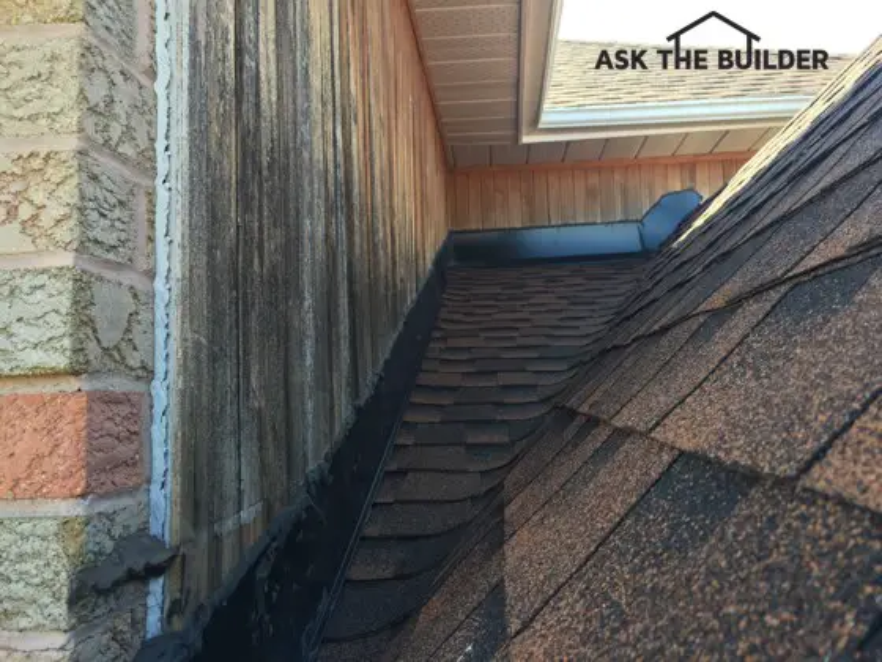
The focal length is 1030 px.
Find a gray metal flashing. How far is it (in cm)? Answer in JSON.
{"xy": [577, 237], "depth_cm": 409.2}
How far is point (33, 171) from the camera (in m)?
1.90
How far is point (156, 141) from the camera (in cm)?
196.5
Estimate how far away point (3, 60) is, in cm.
191.0
